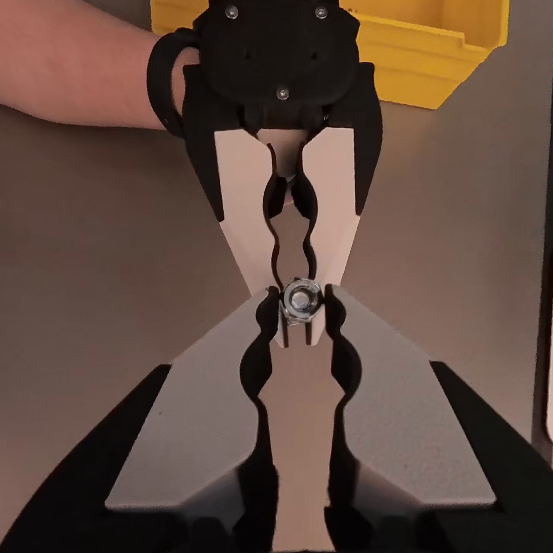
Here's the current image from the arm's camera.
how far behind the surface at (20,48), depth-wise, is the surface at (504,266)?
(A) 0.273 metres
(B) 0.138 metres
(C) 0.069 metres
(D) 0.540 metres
(C) 0.069 metres
